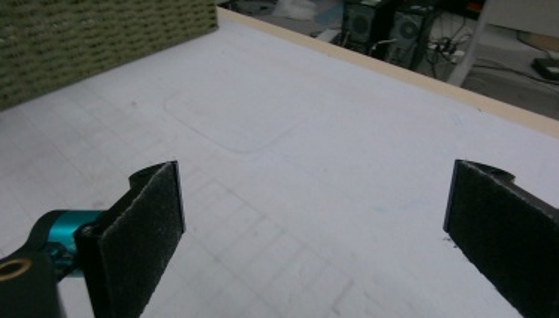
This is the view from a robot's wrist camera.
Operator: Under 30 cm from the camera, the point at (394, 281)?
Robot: yes
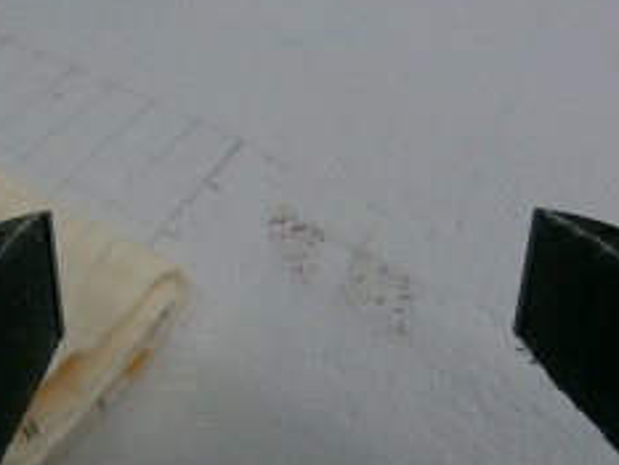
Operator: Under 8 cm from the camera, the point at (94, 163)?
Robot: no
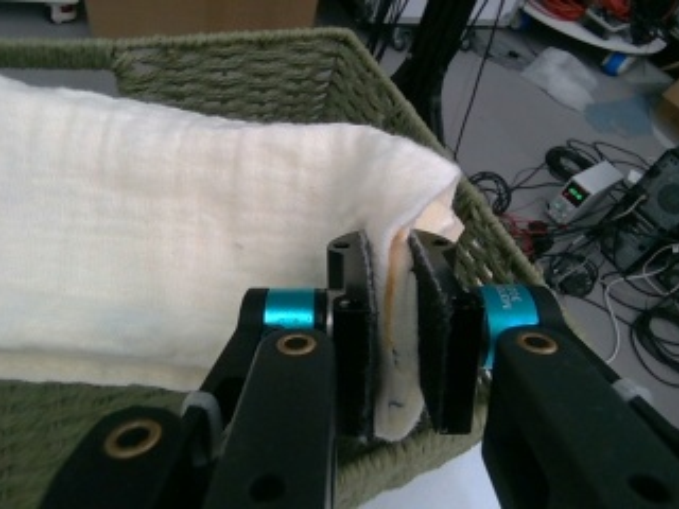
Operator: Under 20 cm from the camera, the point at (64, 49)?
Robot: no
